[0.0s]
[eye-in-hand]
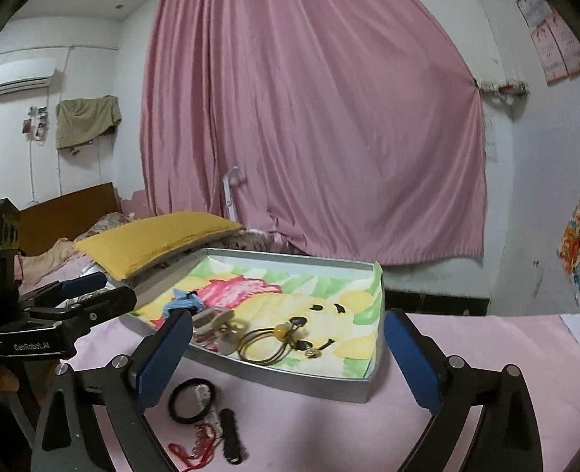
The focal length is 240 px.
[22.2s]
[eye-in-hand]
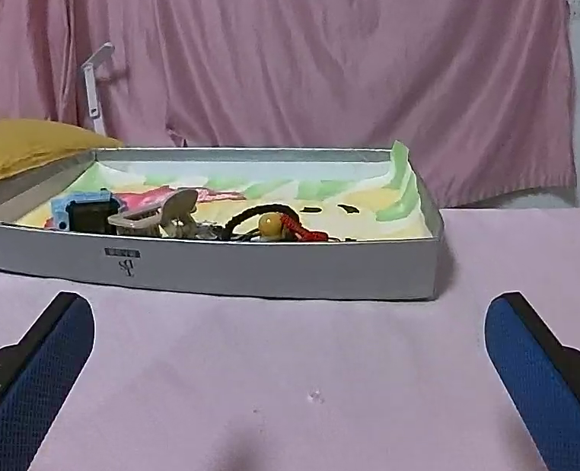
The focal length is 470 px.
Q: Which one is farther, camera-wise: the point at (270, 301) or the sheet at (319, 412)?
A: the point at (270, 301)
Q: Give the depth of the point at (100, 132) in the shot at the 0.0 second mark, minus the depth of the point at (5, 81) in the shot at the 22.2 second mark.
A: 25.7cm
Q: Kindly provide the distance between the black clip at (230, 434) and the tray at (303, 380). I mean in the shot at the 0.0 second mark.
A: about 8.0cm
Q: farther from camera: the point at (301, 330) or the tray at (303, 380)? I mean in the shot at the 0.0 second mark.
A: the point at (301, 330)
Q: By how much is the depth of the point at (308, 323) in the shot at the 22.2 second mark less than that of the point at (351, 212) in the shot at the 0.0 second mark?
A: 105.7cm
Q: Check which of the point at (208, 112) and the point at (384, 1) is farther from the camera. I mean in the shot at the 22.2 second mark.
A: the point at (208, 112)
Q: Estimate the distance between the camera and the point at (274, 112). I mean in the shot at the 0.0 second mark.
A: about 127.9cm
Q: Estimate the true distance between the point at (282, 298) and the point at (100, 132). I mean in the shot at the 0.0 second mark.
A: about 275.4cm
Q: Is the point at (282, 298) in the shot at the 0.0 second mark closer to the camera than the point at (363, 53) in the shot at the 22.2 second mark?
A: yes
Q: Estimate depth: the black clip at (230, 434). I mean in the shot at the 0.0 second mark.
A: about 14.1cm
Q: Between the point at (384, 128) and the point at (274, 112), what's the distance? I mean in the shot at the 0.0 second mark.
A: about 63.6cm
